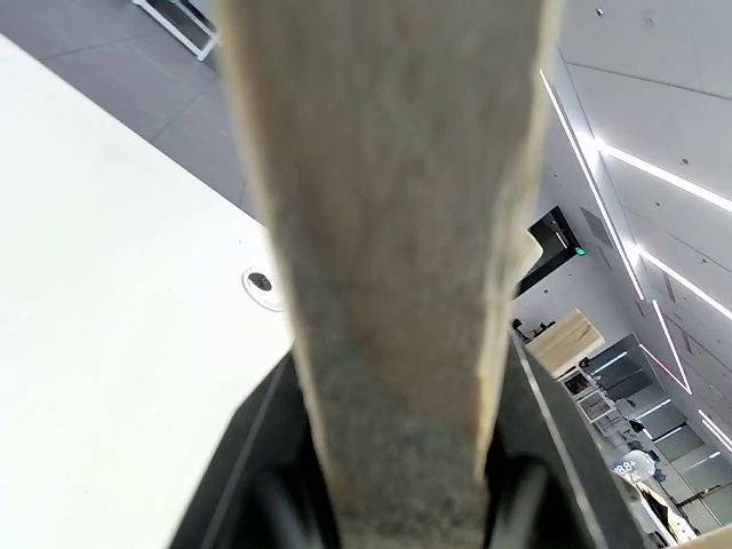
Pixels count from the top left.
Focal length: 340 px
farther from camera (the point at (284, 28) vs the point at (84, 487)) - the point at (84, 487)
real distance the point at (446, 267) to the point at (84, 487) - 23.5 centimeters
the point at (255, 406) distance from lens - 6.3 centimeters
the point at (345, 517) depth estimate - 6.0 centimeters
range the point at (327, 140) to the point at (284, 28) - 1.1 centimeters
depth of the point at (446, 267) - 4.7 centimeters
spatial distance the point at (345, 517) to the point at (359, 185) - 5.5 centimeters
